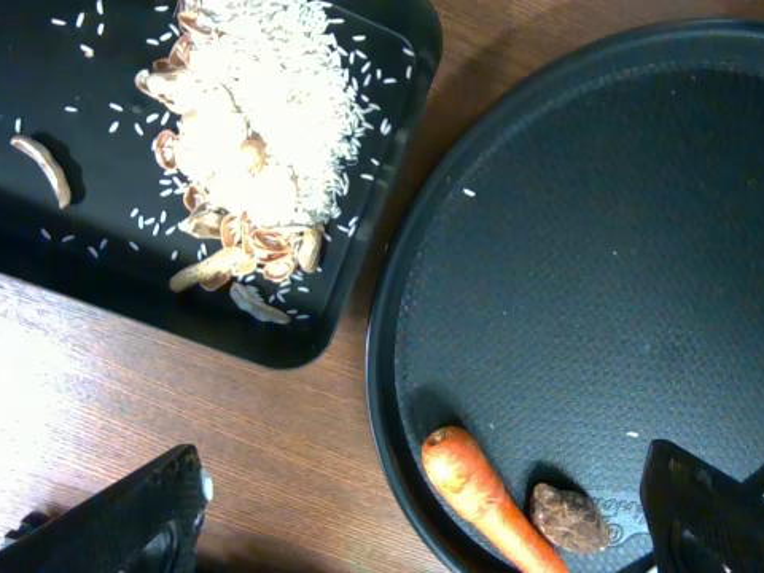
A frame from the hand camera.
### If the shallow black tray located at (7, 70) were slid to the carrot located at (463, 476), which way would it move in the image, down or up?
down

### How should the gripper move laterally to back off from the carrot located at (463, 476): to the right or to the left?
left

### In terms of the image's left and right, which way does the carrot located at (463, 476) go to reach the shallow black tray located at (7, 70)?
left

